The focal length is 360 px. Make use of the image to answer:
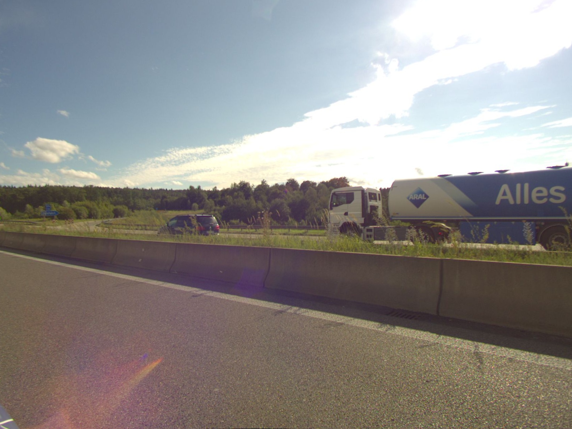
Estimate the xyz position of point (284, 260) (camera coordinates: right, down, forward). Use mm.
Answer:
(-45, 955, 7647)

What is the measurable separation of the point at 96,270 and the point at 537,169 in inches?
652

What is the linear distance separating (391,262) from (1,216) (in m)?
85.1

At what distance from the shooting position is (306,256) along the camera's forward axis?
7288 mm

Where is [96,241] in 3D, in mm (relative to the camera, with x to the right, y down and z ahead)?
(-7148, 1001, 12965)

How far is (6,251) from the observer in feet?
56.7

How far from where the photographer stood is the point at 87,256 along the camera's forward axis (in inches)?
513

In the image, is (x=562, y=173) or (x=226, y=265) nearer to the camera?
(x=226, y=265)

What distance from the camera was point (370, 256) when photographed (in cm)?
646

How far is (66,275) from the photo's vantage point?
955 cm

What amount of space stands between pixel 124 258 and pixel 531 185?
1530cm

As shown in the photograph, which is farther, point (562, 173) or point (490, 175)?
point (490, 175)

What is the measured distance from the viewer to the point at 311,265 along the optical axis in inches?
284

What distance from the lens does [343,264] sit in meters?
6.79

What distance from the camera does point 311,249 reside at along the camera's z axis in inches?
306

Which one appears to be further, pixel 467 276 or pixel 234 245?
pixel 234 245

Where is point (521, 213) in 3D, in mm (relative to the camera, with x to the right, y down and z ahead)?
(9173, -38, 14696)

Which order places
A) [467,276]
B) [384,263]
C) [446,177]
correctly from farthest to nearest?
[446,177], [384,263], [467,276]

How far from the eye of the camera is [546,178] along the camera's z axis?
46.9 feet

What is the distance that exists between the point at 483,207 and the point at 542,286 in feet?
37.5

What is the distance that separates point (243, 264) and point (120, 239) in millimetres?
6517

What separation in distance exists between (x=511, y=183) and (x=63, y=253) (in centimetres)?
1859

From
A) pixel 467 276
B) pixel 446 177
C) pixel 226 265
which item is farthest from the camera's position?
pixel 446 177
